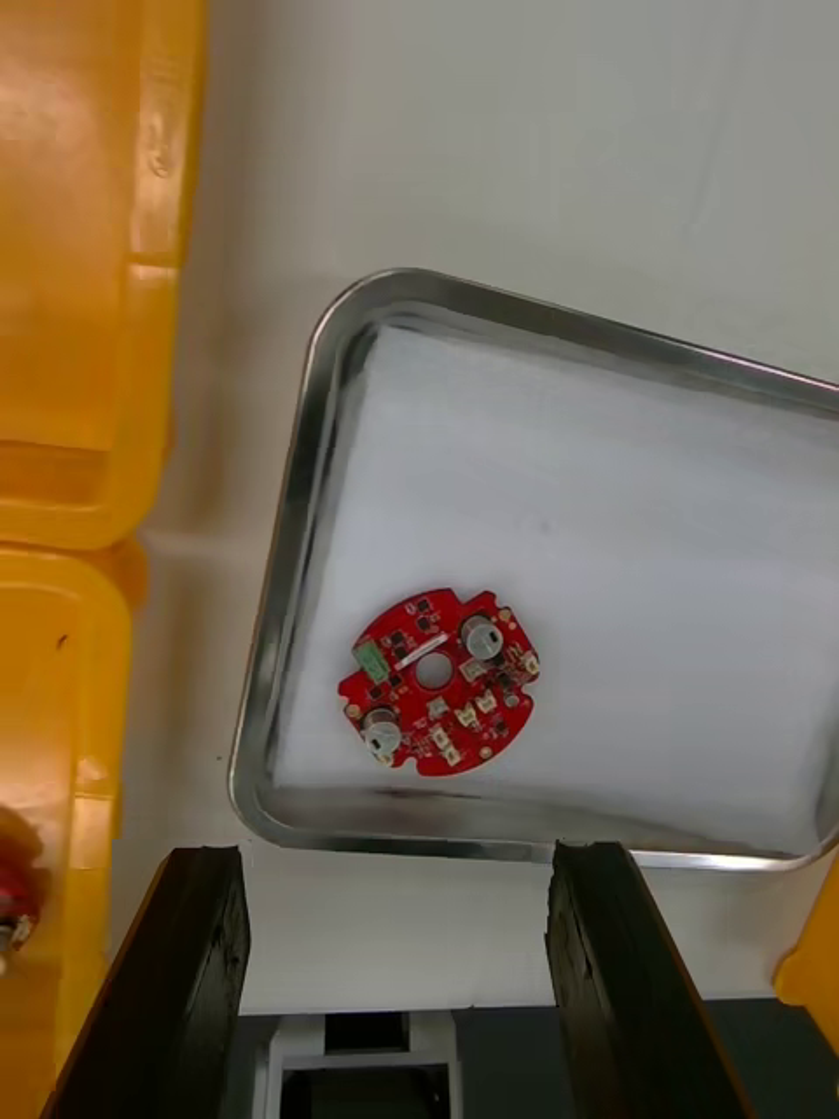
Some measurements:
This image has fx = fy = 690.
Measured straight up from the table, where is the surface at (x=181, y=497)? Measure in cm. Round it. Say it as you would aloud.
zero centimetres
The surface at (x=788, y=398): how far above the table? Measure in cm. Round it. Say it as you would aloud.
two centimetres
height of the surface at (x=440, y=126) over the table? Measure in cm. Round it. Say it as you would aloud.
zero centimetres
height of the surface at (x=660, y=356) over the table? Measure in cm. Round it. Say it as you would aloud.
three centimetres
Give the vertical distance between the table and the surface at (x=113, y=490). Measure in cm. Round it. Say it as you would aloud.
seven centimetres
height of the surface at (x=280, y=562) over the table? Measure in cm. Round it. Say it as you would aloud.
two centimetres
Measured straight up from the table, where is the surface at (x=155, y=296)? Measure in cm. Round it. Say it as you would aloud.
seven centimetres
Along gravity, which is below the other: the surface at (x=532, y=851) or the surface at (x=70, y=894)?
the surface at (x=532, y=851)
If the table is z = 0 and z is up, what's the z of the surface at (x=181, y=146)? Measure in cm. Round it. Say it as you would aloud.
seven centimetres
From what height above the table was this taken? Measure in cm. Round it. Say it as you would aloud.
thirty centimetres
